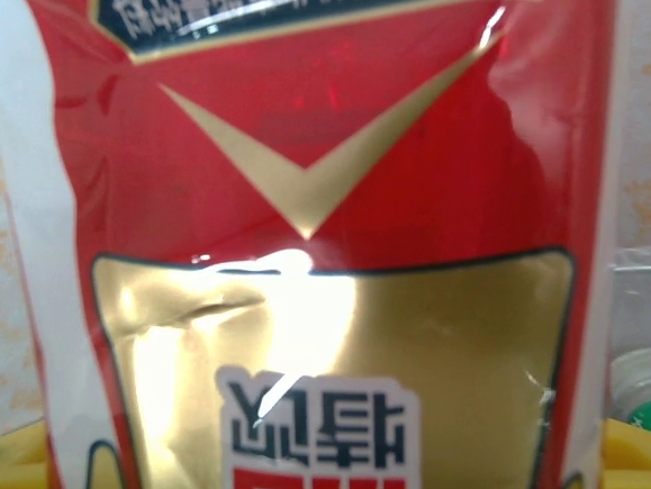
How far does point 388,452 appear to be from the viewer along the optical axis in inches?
1.46

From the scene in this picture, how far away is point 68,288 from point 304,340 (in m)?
0.025

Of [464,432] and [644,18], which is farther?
[644,18]

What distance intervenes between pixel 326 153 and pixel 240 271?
1.3 centimetres

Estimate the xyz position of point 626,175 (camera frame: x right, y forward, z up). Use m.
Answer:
(0.292, 0.412, 0.066)

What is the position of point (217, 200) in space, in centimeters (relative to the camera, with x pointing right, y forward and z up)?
(-1.0, 4.0, 0.4)

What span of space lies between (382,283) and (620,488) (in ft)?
0.159

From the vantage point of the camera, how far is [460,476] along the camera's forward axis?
0.038 meters

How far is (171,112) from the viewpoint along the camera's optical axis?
0.042m

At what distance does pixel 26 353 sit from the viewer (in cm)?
61.0

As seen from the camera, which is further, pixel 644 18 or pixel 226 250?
pixel 644 18

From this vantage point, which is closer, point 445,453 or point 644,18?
point 445,453

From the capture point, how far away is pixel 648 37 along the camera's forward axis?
327 mm

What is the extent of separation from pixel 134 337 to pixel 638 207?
0.494m

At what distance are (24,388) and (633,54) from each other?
0.835 meters

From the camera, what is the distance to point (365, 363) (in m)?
0.038

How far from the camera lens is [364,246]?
0.040 m

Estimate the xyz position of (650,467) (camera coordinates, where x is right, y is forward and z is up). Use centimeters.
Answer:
(4.6, 6.0, -3.1)

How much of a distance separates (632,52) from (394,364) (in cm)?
42.7

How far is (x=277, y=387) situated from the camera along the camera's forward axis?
0.125 ft

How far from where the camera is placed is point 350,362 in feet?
0.124
